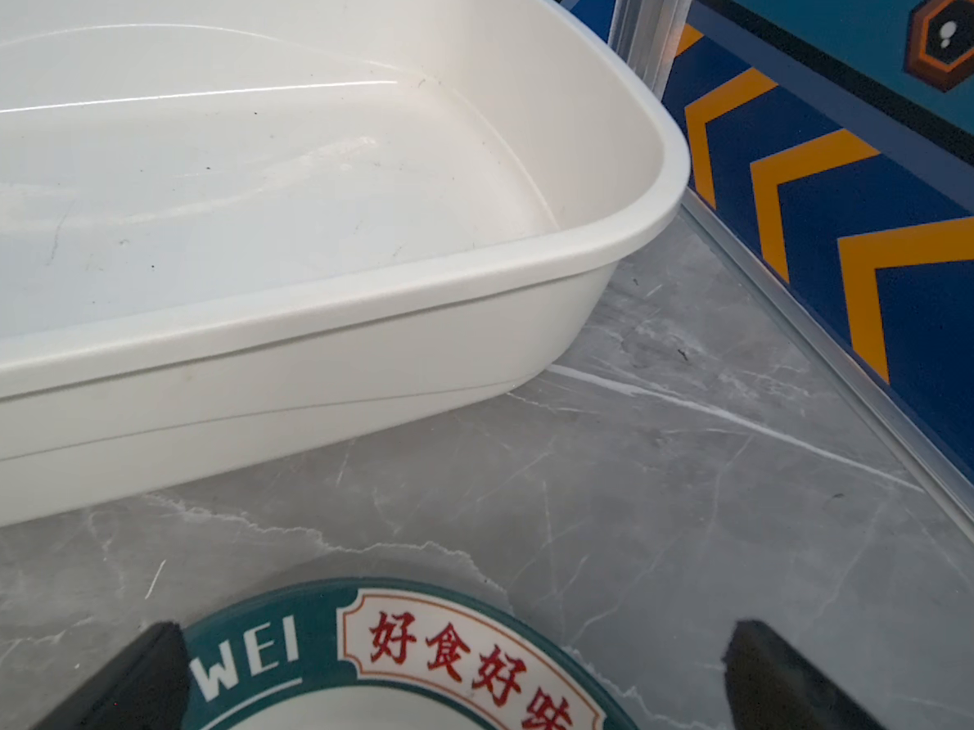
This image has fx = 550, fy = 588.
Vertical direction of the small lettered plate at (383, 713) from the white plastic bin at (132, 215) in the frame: down
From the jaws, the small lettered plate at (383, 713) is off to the left as seen in the photo.
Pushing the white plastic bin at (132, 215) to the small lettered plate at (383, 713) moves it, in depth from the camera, closer
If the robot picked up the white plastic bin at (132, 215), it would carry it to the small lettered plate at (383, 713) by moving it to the right in the frame.
